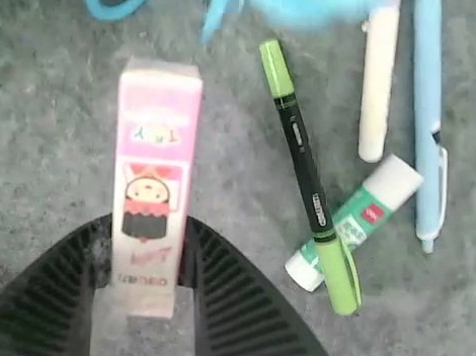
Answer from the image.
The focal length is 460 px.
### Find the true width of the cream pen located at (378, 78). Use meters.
I'd say 0.013 m.

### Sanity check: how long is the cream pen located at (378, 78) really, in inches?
It comes to about 2.9 in.

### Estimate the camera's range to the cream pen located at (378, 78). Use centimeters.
About 21.2 cm.

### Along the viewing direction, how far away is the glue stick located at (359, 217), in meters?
Its depth is about 0.229 m.

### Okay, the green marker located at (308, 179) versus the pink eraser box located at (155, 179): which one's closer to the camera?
It's the pink eraser box.

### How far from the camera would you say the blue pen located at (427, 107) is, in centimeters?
Depth: 21.9 cm.

